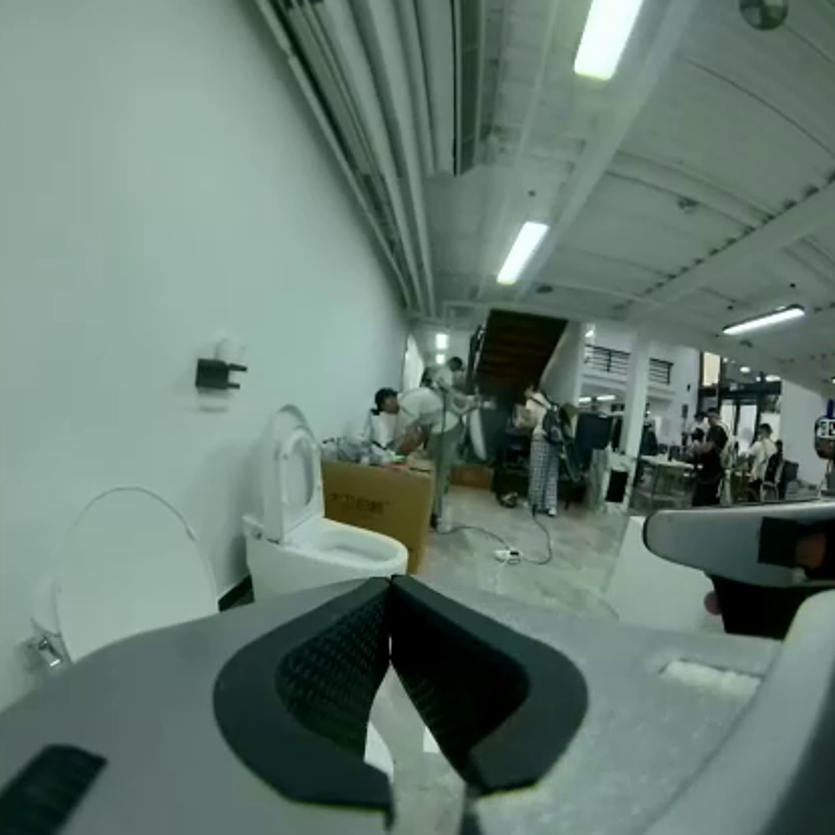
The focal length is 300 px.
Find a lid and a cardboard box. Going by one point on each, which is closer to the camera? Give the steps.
Lid: at (287, 452), depth ~ 116.5 cm
Cardboard box: at (386, 501), depth ~ 175.2 cm
Comparison: 116.5 < 175.2
Answer: lid
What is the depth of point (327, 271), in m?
1.839
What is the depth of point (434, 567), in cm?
187.8
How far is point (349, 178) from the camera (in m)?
1.667
